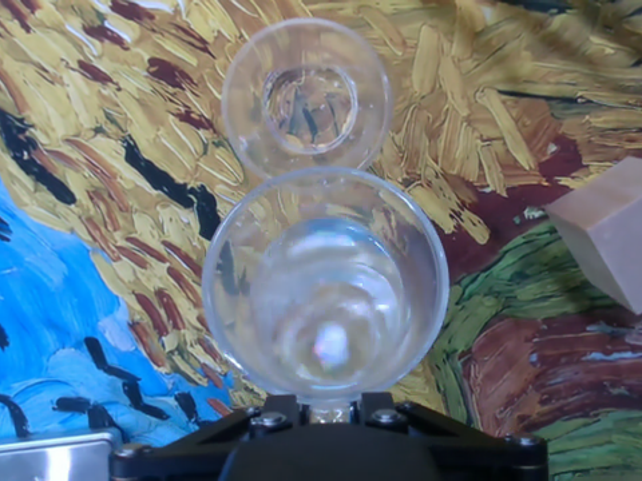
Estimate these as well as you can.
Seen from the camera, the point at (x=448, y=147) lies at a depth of 36 centimeters.
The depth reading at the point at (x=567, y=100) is 36 centimeters.
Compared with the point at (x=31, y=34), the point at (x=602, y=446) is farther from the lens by 7 centimeters.
